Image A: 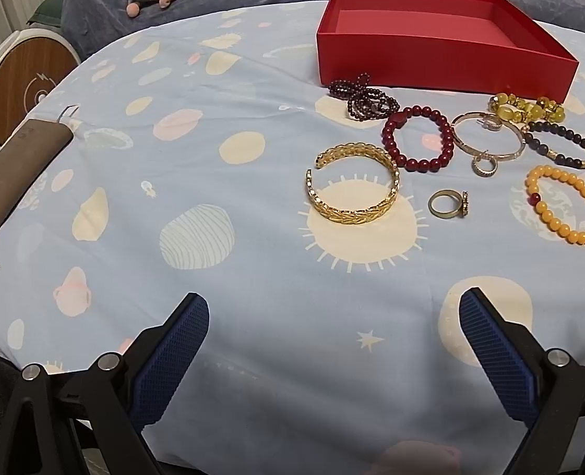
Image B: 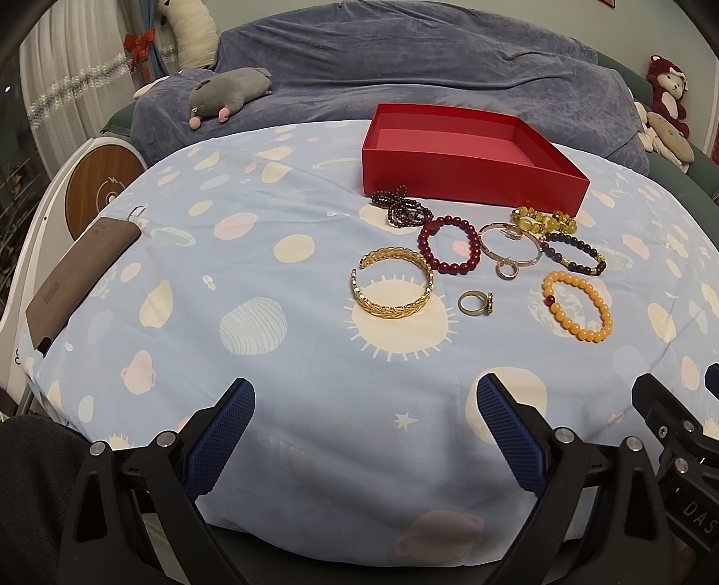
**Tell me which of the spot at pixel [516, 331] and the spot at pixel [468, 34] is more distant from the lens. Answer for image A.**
The spot at pixel [468, 34].

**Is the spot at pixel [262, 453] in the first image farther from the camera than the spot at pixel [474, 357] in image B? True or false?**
False.

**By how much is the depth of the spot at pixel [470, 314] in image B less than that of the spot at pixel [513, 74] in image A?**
2.6 centimetres.

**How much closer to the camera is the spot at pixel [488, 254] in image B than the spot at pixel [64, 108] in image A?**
14.3 centimetres.

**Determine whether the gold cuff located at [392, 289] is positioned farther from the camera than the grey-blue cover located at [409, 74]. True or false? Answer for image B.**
False.

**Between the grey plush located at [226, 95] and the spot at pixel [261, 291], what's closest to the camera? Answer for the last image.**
The spot at pixel [261, 291].

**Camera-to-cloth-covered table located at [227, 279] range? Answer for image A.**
16.6 centimetres.

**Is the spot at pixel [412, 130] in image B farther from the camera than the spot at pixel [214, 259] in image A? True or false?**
True.

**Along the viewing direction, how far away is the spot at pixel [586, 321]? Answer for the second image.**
16.0 centimetres.

